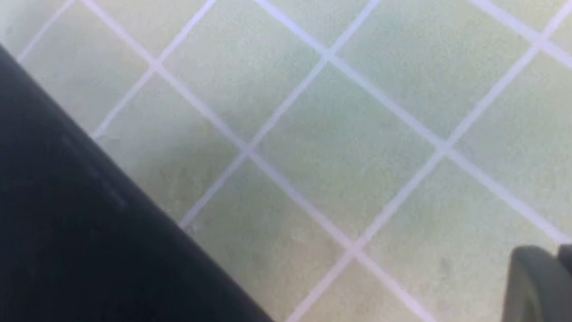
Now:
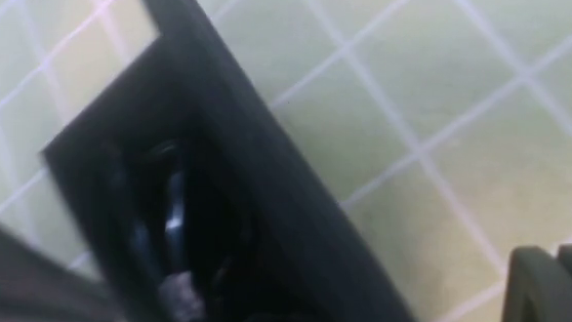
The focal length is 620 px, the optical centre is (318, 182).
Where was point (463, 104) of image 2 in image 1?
[196, 189]
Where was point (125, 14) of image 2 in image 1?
out of view
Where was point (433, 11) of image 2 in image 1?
[151, 105]
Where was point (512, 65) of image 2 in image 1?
[230, 143]
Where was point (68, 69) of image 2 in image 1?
out of view
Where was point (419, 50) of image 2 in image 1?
[146, 145]
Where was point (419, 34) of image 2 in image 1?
[143, 129]
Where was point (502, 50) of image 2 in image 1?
[220, 131]
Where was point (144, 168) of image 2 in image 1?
out of view
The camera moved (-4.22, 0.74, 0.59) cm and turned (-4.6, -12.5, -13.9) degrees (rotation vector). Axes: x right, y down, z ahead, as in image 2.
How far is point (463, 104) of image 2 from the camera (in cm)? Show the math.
In image 1: (196, 189)
Lens distortion: small
Corrected for the turn = (196, 189) rotated by (4.6, 12.5, 13.9) degrees = (339, 127)
Disparity in x = 339 - 463 = -124 px
Pixels from centre = 339 - 318 = 21 px
Depth = (focal length * move right - pixels from centre * move ahead) / disparity = (620 * (-4.22) - 21 * 0.59) / (-124) = (-2616.4 - 12.39) / (-124) = -2628.79 / (-124) = 21.2 cm
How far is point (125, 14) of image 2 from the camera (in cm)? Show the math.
In image 1: out of view, so can't triangulate
Depth by eye ~ 30.3 cm
